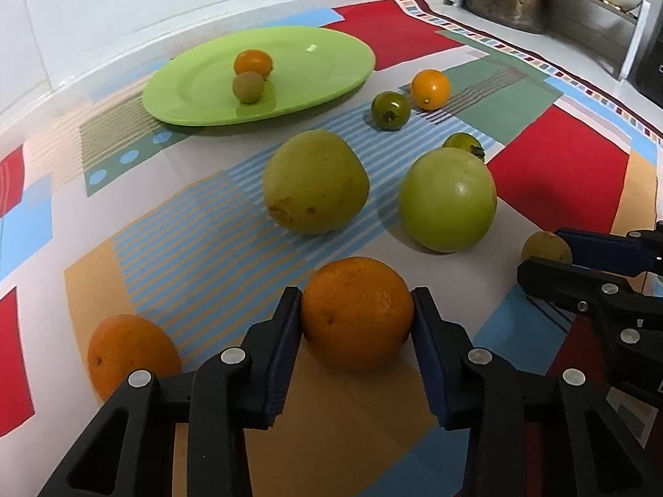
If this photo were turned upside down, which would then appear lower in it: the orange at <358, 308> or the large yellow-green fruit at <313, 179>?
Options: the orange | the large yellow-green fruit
the large yellow-green fruit

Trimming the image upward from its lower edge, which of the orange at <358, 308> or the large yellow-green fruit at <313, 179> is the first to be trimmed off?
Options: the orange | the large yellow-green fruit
the orange

